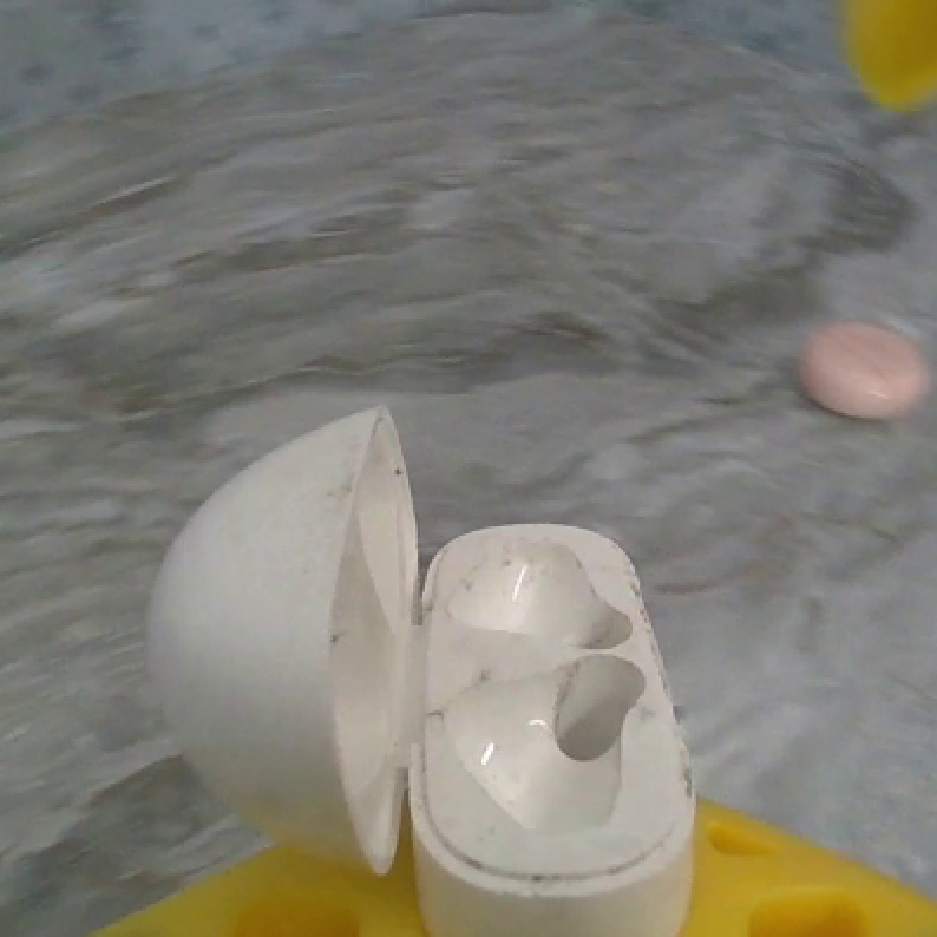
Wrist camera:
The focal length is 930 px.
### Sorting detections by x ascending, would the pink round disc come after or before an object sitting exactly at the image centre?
After

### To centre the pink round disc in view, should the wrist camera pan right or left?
Right

